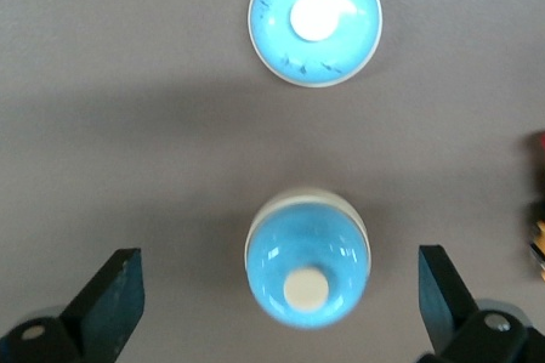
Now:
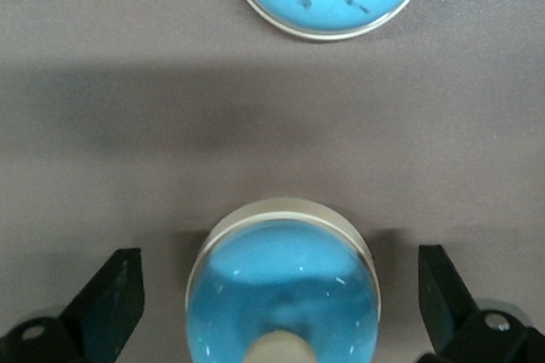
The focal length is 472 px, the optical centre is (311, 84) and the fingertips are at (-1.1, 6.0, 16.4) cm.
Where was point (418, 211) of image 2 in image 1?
[391, 191]
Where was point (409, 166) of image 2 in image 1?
[382, 161]
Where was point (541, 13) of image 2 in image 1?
[462, 55]
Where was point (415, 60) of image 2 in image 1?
[379, 92]
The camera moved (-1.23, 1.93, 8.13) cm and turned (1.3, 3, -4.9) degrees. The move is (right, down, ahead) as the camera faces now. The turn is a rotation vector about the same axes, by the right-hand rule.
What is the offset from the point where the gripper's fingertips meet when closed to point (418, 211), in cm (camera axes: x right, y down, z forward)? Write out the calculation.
Same point in image 1: (391, 191)
Lens distortion: small
With the camera's turn undone = (391, 191) rotated by (-1.3, -3, 4.9) degrees = (356, 207)
Shift in x = 356 − 418 = -62 px
Pixels from centre = 356 − 311 = 45 px
Depth = (focal length × move right − pixels from centre × move ahead) / shift = (472 × (-1.23) − 45 × 8.13) / (-62) = (-580.56 − 365.85) / (-62) = -946.41 / (-62) = 15.3 cm
Right of the camera = (x − centre x) × depth / focal length = (418 − 311) × 15.3 / 472 = 3.5 cm
Down from the camera = (y − centre y) × depth / focal length = (211 − 84) × 15.3 / 472 = 4.1 cm
From the fingertips = (right, down, depth) − fingertips = (3.5, 4.1, 15.3) − (-1.1, 6.0, 16.4) = (4.6, -1.9, -1.1) cm
Would the fingertips close on that exact spot? no
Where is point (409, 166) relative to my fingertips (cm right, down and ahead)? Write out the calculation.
Same point in image 1: (382, 161)
Lens distortion: small
With the camera's turn undone = (382, 161) rotated by (-1.3, -3, 4.9) degrees = (350, 176)
Shift in x = 350 − 409 = -59 px
Pixels from centre = 350 − 311 = 39 px
Depth = (focal length × move right − pixels from centre × move ahead) / shift = (472 × (-1.23) − 39 × 8.13) / (-59) = (-580.56 − 317.07) / (-59) = -897.63 / (-59) = 15.2 cm
Right of the camera = (x − centre x) × depth / focal length = (409 − 311) × 15.2 / 472 = 3.2 cm
Down from the camera = (y − centre y) × depth / focal length = (166 − 84) × 15.2 / 472 = 2.6 cm
From the fingertips = (right, down, depth) − fingertips = (3.2, 2.6, 15.2) − (-1.1, 6.0, 16.4) = (4.3, -3.4, -1.2) cm
Would the fingertips close on that exact spot? no
